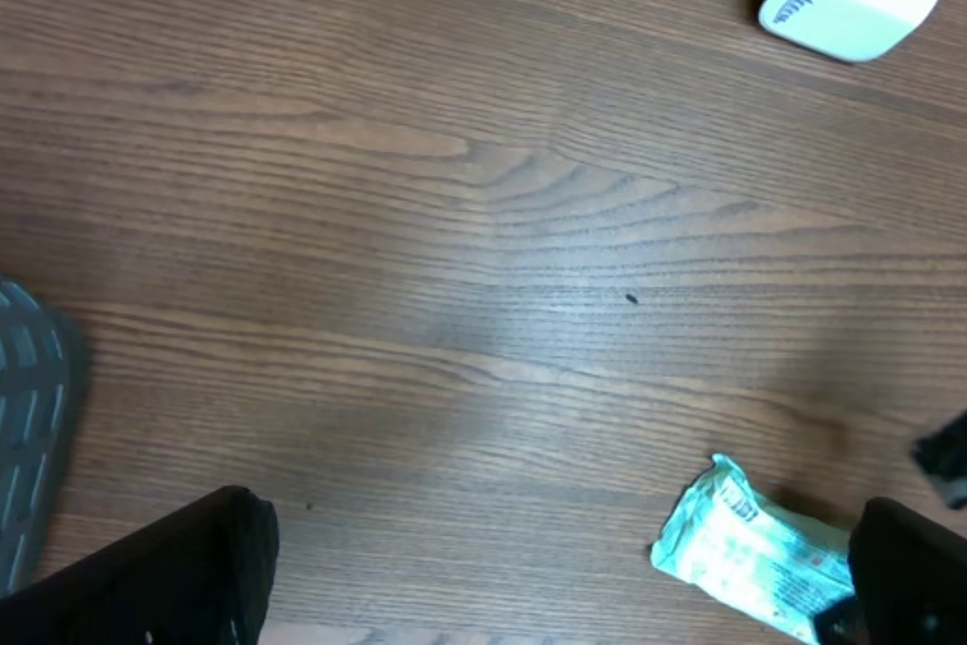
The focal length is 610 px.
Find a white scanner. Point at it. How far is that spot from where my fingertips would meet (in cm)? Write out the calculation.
Where the fingertips would meet: pixel (554, 525), depth ≈ 9.5 cm
White scanner: pixel (846, 14), depth ≈ 35.8 cm
Ahead = object depth - fingertip depth = 35.8 - 9.5 = 26.3 cm
Right of the fingertips ≈ 17.0 cm
Down from the fingertips ≈ -20.9 cm
Total distance = √(ahead² + right² + down²) = √(26.3² + 17.0² + (-20.9)²) = 37.6 cm
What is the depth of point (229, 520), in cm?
8.7
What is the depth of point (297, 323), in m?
0.335
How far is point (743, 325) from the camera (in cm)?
38.8
